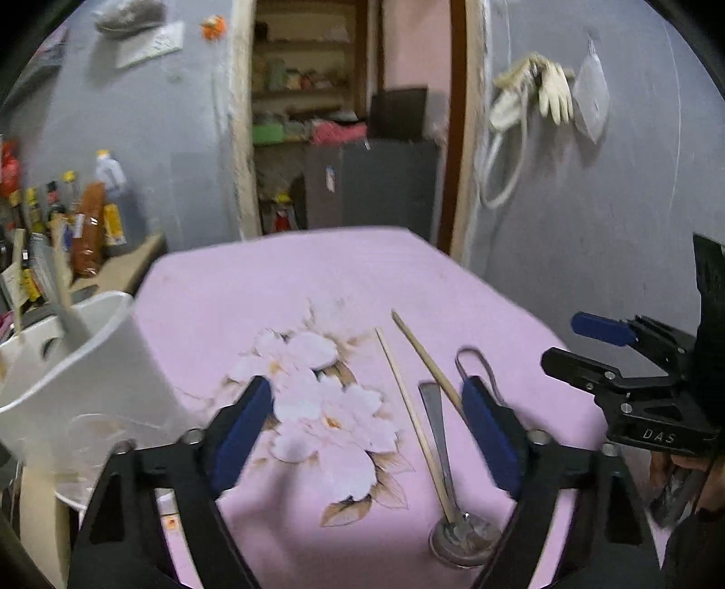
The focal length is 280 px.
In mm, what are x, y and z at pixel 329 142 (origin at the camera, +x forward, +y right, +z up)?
(1459, -209, 979)

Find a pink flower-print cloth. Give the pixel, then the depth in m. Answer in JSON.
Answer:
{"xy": [317, 281], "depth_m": 0.339}

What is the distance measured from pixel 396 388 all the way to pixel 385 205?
1.08 meters

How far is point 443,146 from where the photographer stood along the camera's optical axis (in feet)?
3.47

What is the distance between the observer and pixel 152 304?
11.49 inches

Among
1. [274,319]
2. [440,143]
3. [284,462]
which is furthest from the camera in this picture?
[440,143]

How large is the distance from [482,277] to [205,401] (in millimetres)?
1071

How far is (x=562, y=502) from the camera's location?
0.388ft

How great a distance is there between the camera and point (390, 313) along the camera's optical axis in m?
0.29

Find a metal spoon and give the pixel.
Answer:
(462, 539)

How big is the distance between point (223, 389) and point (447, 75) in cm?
135.5

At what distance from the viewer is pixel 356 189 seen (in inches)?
41.83

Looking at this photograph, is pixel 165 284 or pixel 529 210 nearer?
pixel 165 284

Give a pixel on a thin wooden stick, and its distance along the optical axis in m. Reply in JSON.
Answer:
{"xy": [413, 415], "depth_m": 0.194}

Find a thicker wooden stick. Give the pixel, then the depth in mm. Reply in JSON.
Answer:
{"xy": [426, 358], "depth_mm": 238}

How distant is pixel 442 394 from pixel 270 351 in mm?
154

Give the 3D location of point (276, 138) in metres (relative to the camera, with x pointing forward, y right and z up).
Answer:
(1.456, -0.550, 1.047)

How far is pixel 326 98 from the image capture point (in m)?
1.53

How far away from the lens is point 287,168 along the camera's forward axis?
172.1cm

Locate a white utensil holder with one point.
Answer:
(91,363)

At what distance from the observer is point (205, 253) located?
1.329 feet

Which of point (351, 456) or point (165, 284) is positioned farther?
point (165, 284)
